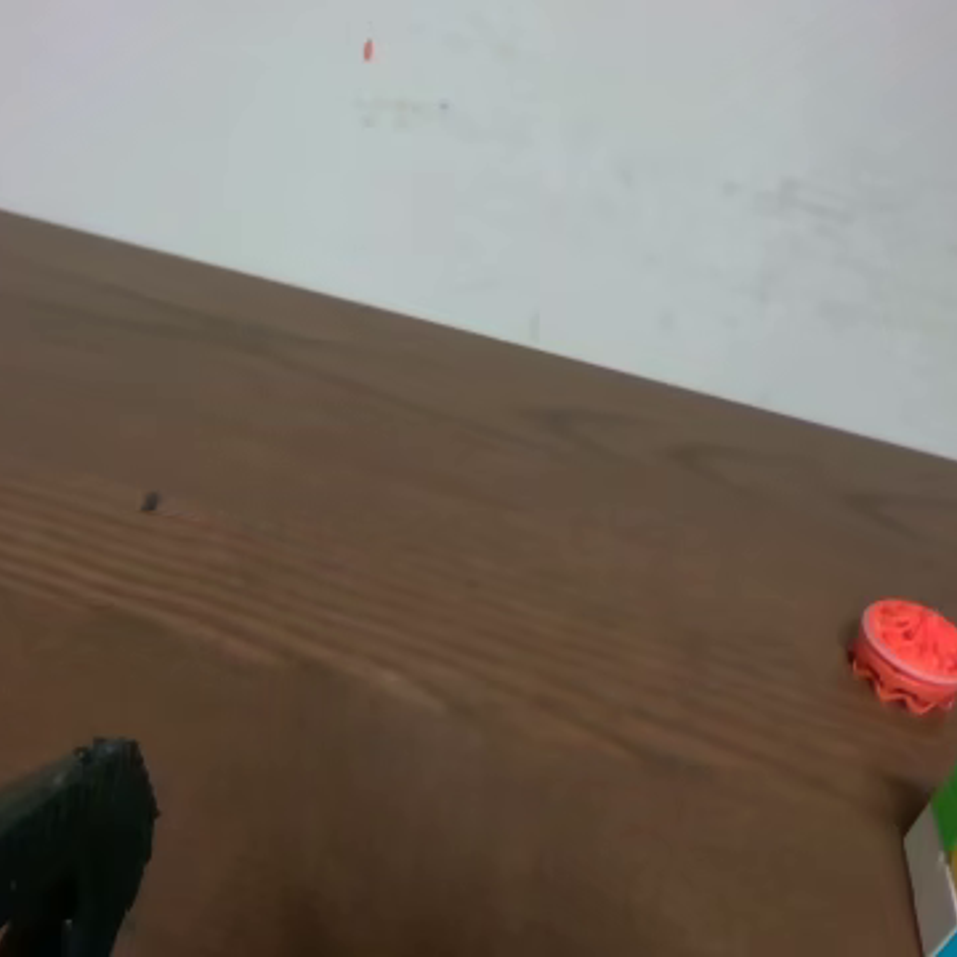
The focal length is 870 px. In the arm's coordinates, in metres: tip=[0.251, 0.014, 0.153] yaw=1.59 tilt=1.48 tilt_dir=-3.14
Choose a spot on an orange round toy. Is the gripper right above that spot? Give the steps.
Orange round toy: at (915, 655)
Going straight down, the gripper lands: below the image
Offset right in the image ≈ 0.198 m
Offset up in the image ≈ 0.220 m
Image right, in the arm's axes = (cos(yaw), sin(yaw)) = (cos(1.59), sin(1.59)) = (-0.019, 1.000)
Image up, in the arm's axes = (-sin(yaw), cos(yaw)) = (-1.000, -0.019)
Move = offset right * image right + offset up * image up = 0.198 * (-0.019, 1.000) + 0.220 * (-1.000, -0.019) = (-0.224, 0.194) m
New position = tip + move = (0.251, 0.014) + (-0.224, 0.194) = (0.027, 0.208) m
Length of the move = sqrt((-0.224)^2 + 0.194^2) = 0.296 m
Lined up (within 0.02 m)? 0.296 >= 0.02, so no
